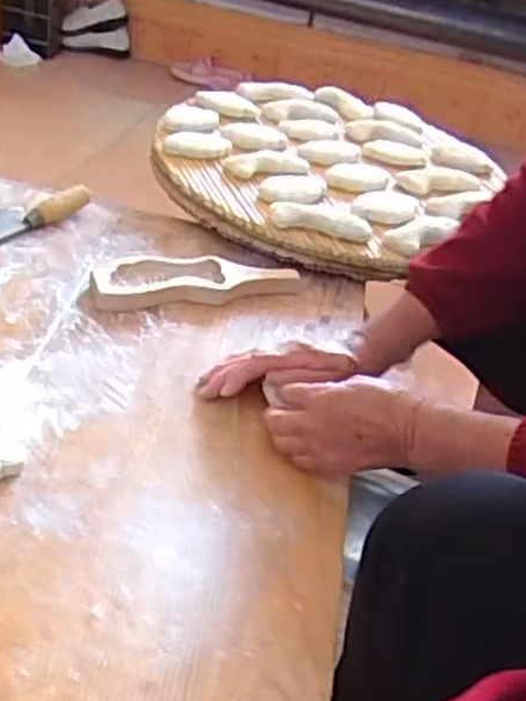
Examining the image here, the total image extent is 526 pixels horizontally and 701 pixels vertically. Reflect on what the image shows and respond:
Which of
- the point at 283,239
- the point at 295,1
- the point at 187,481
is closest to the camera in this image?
the point at 187,481

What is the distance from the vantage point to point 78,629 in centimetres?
55.7

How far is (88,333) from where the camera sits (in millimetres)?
840

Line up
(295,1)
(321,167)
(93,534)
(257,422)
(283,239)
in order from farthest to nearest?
(295,1)
(321,167)
(283,239)
(257,422)
(93,534)

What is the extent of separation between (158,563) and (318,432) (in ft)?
0.58

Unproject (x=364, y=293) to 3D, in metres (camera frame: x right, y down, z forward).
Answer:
(0.124, -0.071, 1.018)

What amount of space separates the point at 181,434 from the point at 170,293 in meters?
0.22

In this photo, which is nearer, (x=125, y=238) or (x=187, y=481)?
(x=187, y=481)

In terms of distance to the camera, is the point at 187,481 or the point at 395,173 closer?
the point at 187,481

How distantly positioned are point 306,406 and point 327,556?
0.13 meters

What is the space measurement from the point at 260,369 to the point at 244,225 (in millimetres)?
306

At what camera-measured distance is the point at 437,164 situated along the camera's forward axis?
4.173 feet

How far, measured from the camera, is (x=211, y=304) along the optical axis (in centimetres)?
92.1

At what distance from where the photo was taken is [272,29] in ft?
8.13

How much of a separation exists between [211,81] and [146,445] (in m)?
2.05

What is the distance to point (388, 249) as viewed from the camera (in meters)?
1.03

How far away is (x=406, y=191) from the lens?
3.807 ft

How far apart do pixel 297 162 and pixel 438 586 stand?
0.78 metres

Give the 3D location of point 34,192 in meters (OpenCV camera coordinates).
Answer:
(-0.310, -0.215, 1.068)

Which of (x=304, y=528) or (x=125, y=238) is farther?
(x=125, y=238)

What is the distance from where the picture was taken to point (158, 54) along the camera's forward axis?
108.24 inches

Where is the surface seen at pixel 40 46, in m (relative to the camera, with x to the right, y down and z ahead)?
(-0.688, -0.939, 2.439)

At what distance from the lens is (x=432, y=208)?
112.1cm
